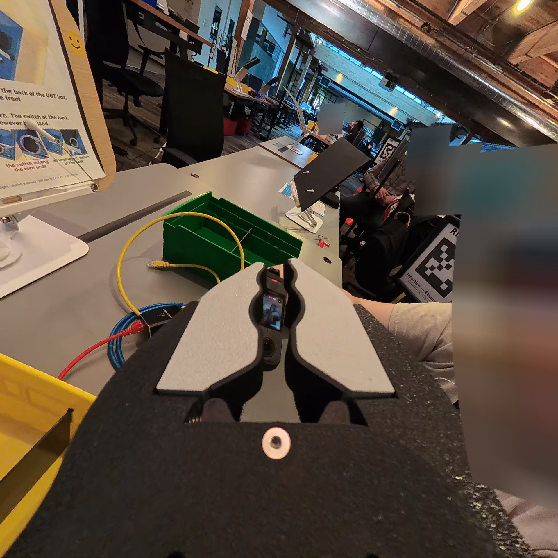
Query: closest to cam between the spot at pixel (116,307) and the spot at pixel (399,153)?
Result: The spot at pixel (116,307).
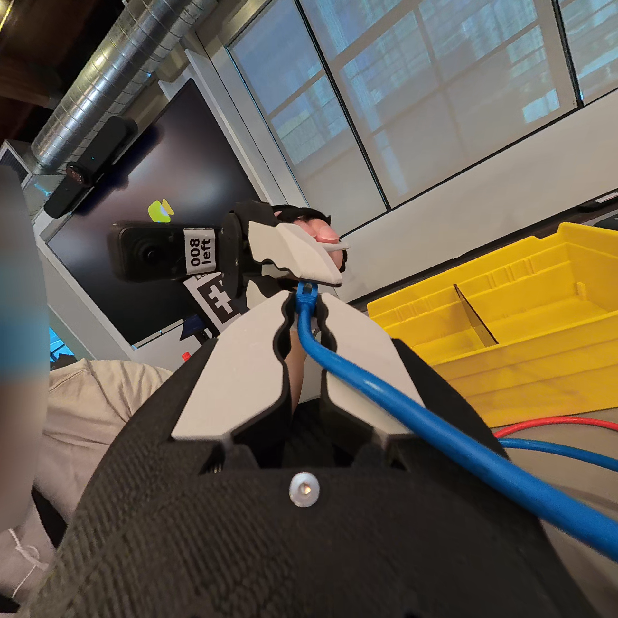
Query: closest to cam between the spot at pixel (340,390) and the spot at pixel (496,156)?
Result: The spot at pixel (340,390).
